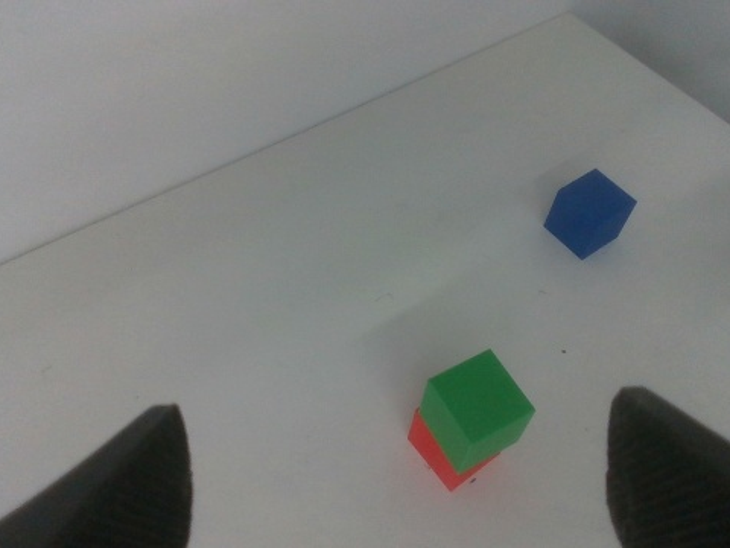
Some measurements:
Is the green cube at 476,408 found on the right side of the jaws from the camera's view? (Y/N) Y
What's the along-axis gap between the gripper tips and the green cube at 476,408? ~26.2 centimetres
